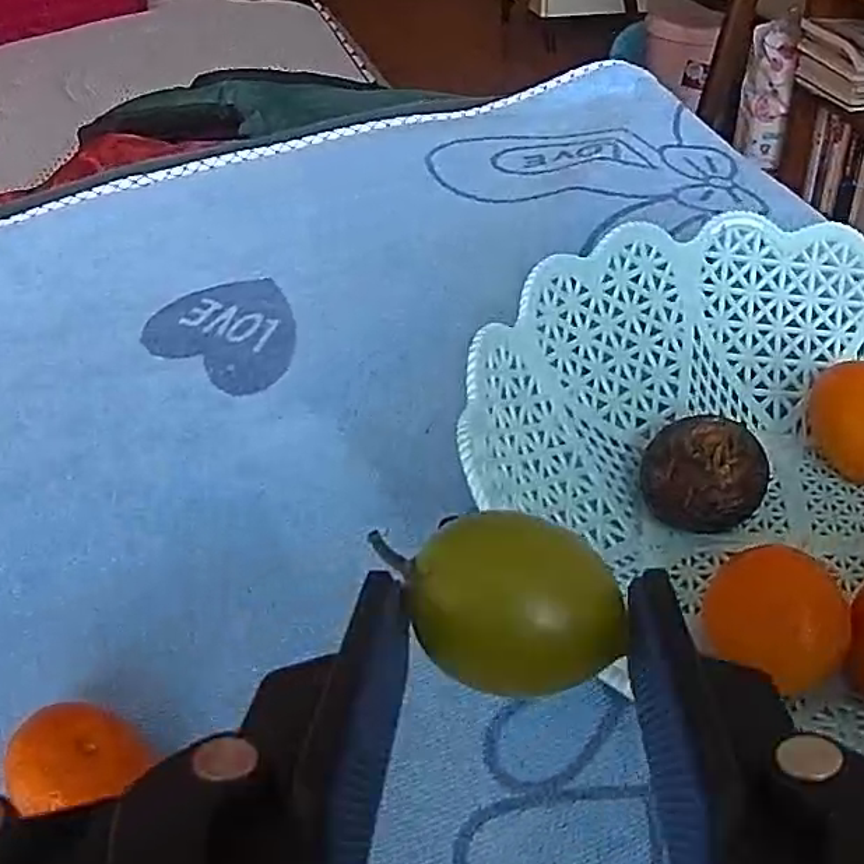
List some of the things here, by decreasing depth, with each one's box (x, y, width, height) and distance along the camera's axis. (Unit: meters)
dark brown round fruit: [638, 415, 131, 119], 0.247 m
orange fruit: [699, 544, 152, 151], 0.203 m
orange fruit: [1, 702, 157, 113], 0.170 m

